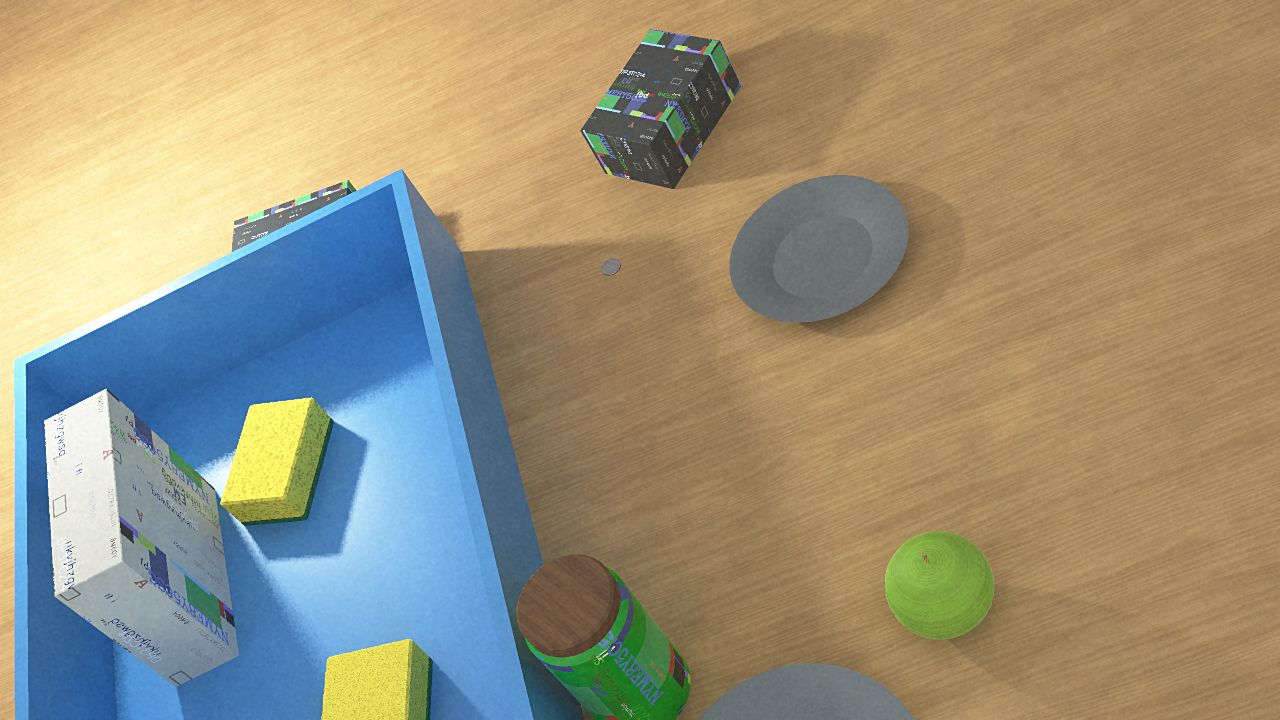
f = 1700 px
straight-line distance the sponge @ column 278, row 462 to the jar @ column 601, row 642	45 centimetres
the sponge @ column 278, row 462 z distance from camera	146 centimetres
the jar @ column 601, row 642 observed depth	112 centimetres
measured depth of pixel column 404, row 550	140 centimetres
the plate @ column 819, row 248 distance from lens	142 centimetres
camera depth of the box @ column 137, row 540	132 centimetres
greater camera distance (pixel column 229, row 500, pixel column 1007, row 627)	Pixel column 229, row 500
